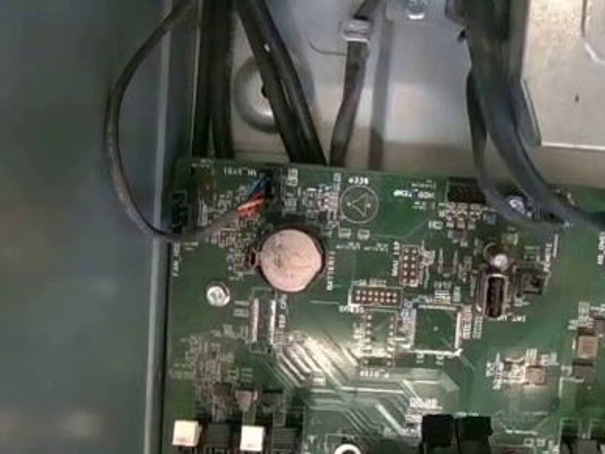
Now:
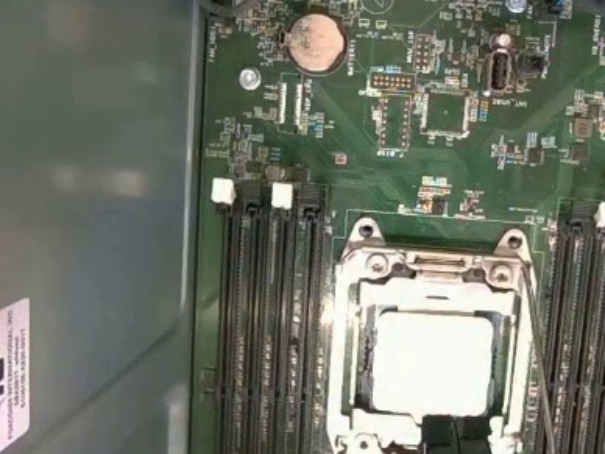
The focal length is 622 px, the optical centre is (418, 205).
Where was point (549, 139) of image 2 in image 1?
[550, 356]
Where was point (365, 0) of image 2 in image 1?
[346, 208]
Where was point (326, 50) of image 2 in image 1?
[302, 269]
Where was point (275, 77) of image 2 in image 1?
[246, 292]
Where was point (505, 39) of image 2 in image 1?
[502, 260]
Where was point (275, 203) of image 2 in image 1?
[244, 447]
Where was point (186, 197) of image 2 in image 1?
[146, 429]
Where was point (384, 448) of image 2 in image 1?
out of view
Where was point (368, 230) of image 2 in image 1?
out of view
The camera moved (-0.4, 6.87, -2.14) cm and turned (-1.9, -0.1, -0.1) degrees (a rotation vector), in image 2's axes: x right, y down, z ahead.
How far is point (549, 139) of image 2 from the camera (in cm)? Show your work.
Match in image 1: (550, 356)
Lens distortion: small
With the camera's turn undone = (550, 356) rotated by (1.9, 0.1, 0.1) degrees = (550, 335)
Shift in y = 335 - 139 = 196 px
Pixels from centre = 335 - 205 = 130 px
Depth = (focal length * move down - pixels from centre * move ahead) / shift = (622 * 6.87 - 130 * (-2.14)) / 196 = (4273.14 - (-278.2)) / 196 = 4551.34 / 196 = 23.2 cm
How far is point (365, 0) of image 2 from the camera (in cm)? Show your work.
Match in image 1: (346, 208)
Lens distortion: small
With the camera's turn undone = (346, 208) rotated by (1.9, 0.1, 0.1) degrees = (347, 187)
Shift in y = 187 - 0 = 187 px
Pixels from centre = 187 - 205 = -18 px
Depth = (focal length * move down - pixels from centre * move ahead) / shift = (622 * 6.87 - (-18) * (-2.14)) / 187 = (4273.14 - 38.52) / 187 = 4234.62 / 187 = 22.6 cm
